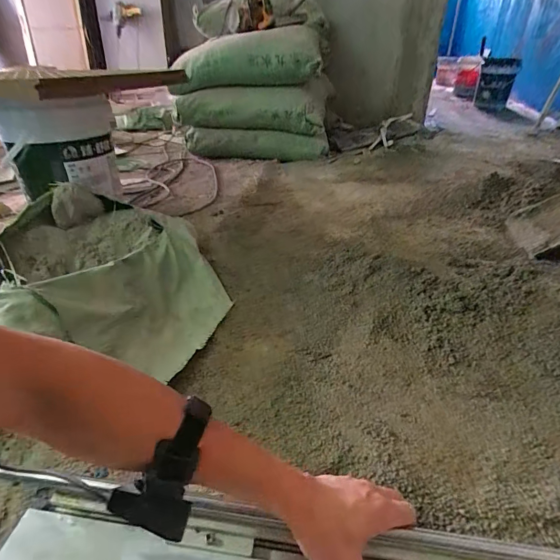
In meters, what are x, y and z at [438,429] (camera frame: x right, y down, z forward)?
(0.225, 0.213, 0.524)

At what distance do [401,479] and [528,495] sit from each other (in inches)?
5.67

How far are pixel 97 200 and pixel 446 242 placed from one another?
965 mm

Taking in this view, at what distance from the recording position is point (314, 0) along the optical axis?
1.539 metres

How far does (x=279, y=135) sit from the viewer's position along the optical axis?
5.270 ft

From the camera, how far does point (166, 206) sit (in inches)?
51.42

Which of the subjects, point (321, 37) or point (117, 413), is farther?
point (321, 37)

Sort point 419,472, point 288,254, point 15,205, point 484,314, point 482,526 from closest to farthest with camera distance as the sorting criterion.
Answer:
point 482,526 < point 419,472 < point 484,314 < point 288,254 < point 15,205

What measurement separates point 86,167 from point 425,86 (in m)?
1.863

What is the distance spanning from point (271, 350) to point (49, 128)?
0.951 meters

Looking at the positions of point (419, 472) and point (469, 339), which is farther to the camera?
point (469, 339)

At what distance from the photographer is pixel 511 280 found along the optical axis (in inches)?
24.33

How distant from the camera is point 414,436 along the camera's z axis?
513mm

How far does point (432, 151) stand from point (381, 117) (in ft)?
1.334

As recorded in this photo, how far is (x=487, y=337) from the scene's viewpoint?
1.910 ft

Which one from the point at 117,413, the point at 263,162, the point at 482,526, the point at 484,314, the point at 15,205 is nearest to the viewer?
the point at 117,413

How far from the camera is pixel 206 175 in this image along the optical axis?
4.878 ft

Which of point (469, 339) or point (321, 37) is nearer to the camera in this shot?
point (469, 339)

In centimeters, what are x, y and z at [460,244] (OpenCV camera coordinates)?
(51.1, -9.9, 104.3)

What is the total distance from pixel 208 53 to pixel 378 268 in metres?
1.289

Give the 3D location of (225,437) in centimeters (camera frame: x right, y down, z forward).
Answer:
(-4.8, 14.0, 32.6)

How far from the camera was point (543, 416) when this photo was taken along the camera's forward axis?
0.499 metres

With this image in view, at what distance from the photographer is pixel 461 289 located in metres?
0.644
